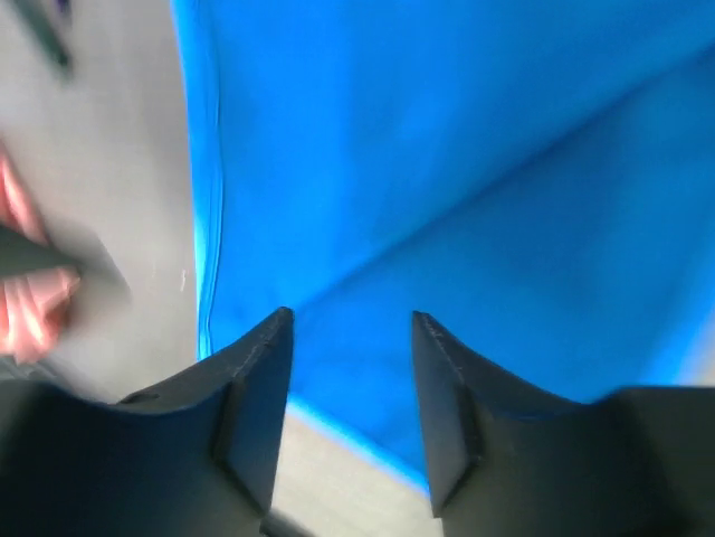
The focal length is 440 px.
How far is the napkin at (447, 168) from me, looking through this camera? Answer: The z-distance from the camera to the napkin at (447, 168) is 16 cm.
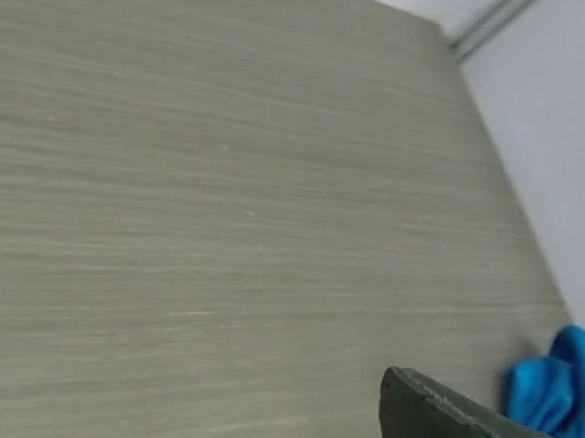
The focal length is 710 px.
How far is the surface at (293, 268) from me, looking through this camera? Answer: The z-distance from the camera to the surface at (293, 268) is 58 cm.
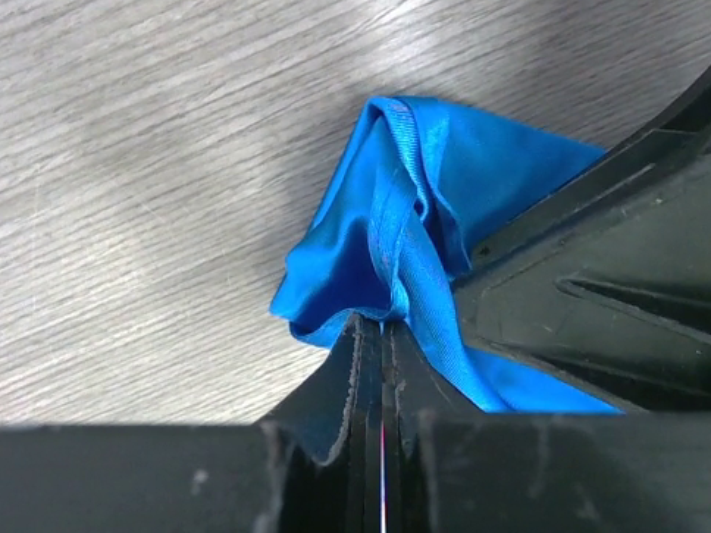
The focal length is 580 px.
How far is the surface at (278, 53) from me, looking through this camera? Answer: The z-distance from the camera to the surface at (278, 53) is 15 cm.
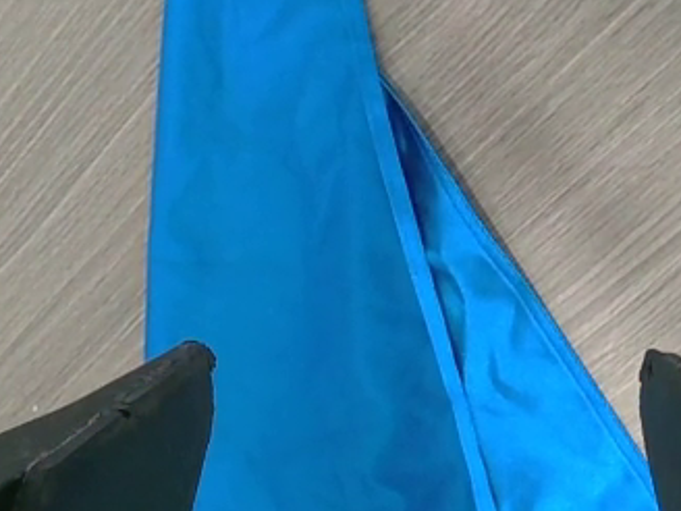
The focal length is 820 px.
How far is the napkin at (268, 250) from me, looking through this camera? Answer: The z-distance from the camera to the napkin at (268, 250) is 39 cm.
